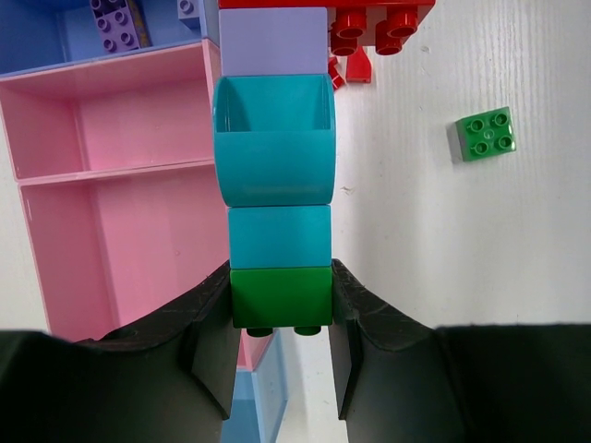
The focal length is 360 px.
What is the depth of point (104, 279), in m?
0.340
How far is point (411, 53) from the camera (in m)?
0.271
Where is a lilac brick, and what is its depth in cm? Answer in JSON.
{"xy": [263, 41], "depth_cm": 10.6}
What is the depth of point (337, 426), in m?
0.331
